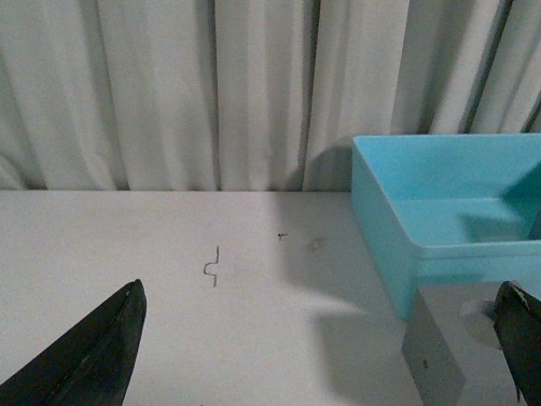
Tell me the distance from the viewpoint to the white table near (x=91, y=243).

526 millimeters

What's the z-distance of the spot at (x=244, y=152) from the camera?

590 millimeters

How far off is the spot at (x=418, y=265) from whoever took this picture?

378 millimeters

Which is the far one, the spot at (x=297, y=379) or the spot at (x=87, y=134)?

the spot at (x=87, y=134)

Are the camera and the spot at (x=465, y=113) separated by more than 1300 millimeters?

no

Is it more than 200 millimeters from the camera to the spot at (x=214, y=233)?

yes

What's the 3D distance the white table near (x=91, y=243) to the spot at (x=87, y=134)?

149 millimeters

what depth is the spot at (x=211, y=277) at

481 millimeters

